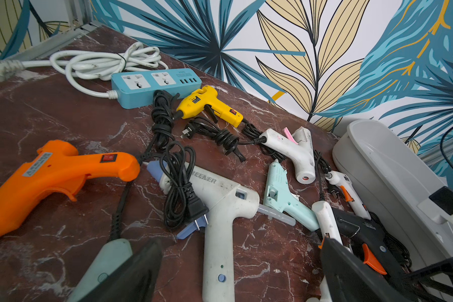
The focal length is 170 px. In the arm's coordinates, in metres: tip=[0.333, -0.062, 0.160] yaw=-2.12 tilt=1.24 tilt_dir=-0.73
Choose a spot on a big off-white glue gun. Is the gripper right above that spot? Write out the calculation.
Big off-white glue gun: pixel (222, 209)
Spot straight below the gripper: (181, 280)
Error right in the image ≈ 0.031 m
Error up in the image ≈ 0.070 m
Image right, in the arm's axes = (cos(yaw), sin(yaw)) = (cos(-2.12), sin(-2.12)) = (-0.522, -0.853)
Image up, in the arm's axes = (-sin(yaw), cos(yaw)) = (0.853, -0.522)
Move = error right · image right + error up · image up = 0.031 · (-0.522, -0.853) + 0.070 · (0.853, -0.522) = (0.044, -0.063) m
New position = tip + move = (0.333, -0.062) + (0.044, -0.063) = (0.377, -0.125) m
Distance to move = √(0.044² + (-0.063)²) = 0.077 m
Lined up (within 0.02 m)? 0.077 ≥ 0.02, so no
